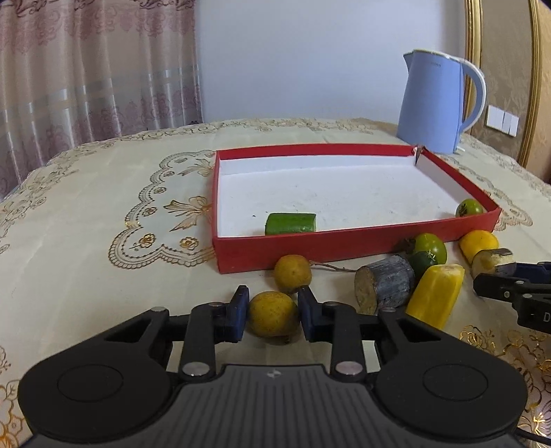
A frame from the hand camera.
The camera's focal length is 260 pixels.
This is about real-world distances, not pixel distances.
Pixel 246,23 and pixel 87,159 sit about 101.0 cm from each other.
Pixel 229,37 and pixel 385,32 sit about 73.2 cm from each other.
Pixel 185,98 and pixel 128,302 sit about 129.8 cm from each other.
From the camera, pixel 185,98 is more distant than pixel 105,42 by 58.7 cm.
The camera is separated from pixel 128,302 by 16.7 cm.
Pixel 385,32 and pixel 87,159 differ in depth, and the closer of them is pixel 87,159.
